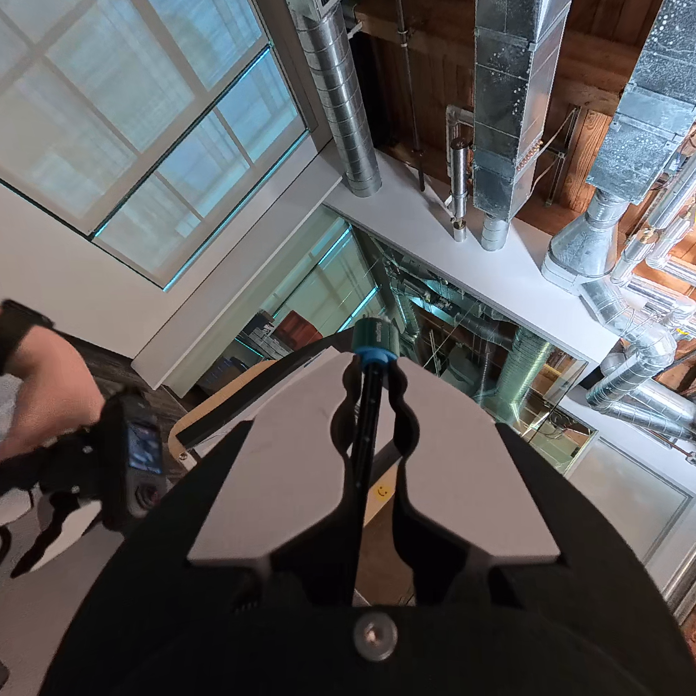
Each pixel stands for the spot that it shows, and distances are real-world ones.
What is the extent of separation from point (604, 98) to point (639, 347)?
1.53m

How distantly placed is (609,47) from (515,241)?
129.2cm

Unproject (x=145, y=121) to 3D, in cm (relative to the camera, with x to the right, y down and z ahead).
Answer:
(-137.2, -154.1, 284.6)

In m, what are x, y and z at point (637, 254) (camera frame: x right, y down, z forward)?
(1.731, -0.546, 2.080)

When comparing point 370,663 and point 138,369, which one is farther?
point 138,369

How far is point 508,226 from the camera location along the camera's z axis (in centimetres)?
312.8

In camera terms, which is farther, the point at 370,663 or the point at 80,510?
the point at 80,510

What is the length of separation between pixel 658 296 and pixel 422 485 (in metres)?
2.95

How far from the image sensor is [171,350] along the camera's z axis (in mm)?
3576

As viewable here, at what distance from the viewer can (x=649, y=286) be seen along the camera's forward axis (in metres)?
2.25

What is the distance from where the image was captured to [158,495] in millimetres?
295

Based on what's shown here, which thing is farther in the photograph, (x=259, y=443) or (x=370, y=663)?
(x=259, y=443)

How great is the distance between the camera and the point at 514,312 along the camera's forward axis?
285.9cm

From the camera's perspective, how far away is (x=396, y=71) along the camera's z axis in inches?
129.17

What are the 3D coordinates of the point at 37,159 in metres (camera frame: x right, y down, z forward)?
(-1.863, -1.120, 2.542)

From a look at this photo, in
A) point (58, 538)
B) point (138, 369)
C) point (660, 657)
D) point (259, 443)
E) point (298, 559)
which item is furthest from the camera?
point (138, 369)

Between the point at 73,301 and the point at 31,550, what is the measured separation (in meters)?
3.28

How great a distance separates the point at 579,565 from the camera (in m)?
0.06

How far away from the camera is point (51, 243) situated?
2.76 meters

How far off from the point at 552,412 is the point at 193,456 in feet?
13.57

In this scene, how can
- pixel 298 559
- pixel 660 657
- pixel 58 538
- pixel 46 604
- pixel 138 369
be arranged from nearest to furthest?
1. pixel 660 657
2. pixel 298 559
3. pixel 58 538
4. pixel 46 604
5. pixel 138 369

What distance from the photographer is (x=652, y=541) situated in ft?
9.96
